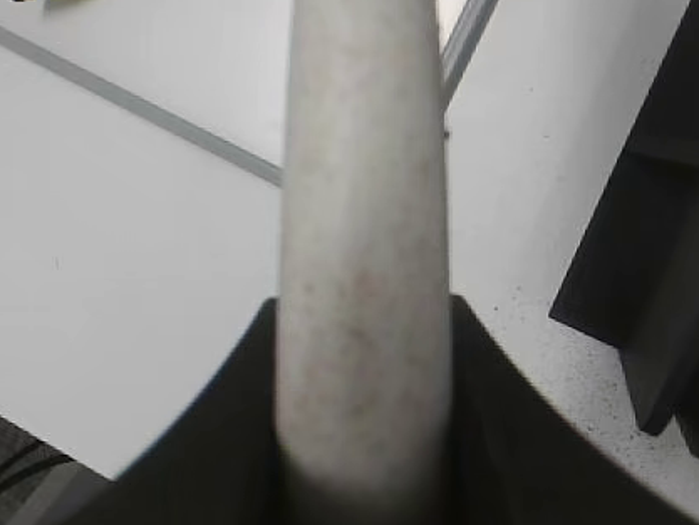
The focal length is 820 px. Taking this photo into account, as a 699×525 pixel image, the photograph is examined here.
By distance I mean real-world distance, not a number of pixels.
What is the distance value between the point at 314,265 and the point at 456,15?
10.63 inches

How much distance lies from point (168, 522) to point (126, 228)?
33.5 centimetres

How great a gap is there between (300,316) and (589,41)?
0.905 ft

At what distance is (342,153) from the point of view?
0.09m

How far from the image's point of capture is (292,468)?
0.09 metres

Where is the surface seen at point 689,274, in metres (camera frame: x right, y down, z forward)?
(0.105, 0.004, 0.253)

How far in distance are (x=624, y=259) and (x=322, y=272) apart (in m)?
0.27

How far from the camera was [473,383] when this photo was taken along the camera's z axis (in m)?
0.09

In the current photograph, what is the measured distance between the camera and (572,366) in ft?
1.13

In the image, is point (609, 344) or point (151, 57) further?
point (151, 57)

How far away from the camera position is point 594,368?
0.34m

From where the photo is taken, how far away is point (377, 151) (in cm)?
8.6

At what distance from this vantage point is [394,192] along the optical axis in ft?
0.28

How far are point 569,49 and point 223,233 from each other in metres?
0.17

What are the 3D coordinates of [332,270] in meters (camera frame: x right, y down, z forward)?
(-0.002, 0.001, 0.087)

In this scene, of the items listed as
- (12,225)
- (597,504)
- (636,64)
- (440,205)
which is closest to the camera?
(597,504)

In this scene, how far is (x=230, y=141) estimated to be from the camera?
1.209 feet

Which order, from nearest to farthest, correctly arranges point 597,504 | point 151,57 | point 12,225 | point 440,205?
point 597,504 < point 440,205 < point 151,57 < point 12,225

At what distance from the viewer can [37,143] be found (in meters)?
0.40

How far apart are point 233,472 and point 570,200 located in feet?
0.92

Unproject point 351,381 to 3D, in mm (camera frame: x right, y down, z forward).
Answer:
(0, 12, 87)

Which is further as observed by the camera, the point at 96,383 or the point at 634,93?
the point at 96,383

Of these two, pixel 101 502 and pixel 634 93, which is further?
pixel 634 93
